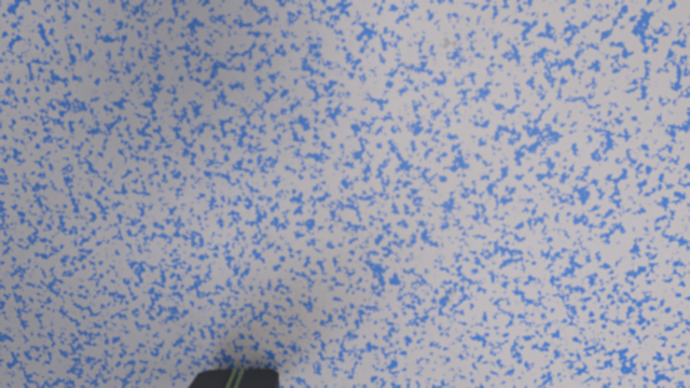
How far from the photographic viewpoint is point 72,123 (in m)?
0.079

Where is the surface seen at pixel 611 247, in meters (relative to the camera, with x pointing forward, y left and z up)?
(0.077, -0.046, -0.009)

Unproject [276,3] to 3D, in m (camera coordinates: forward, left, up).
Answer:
(0.073, 0.011, 0.031)

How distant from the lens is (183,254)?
0.082 meters

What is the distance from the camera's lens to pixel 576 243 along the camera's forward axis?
3.02 inches

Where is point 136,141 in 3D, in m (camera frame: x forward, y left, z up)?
(0.079, 0.037, 0.009)

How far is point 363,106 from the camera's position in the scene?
75mm

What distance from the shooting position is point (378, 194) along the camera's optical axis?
0.078 meters

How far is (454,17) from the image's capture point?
71 mm

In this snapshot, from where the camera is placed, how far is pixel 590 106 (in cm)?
7.2

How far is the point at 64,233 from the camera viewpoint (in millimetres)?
83

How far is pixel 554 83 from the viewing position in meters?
0.072
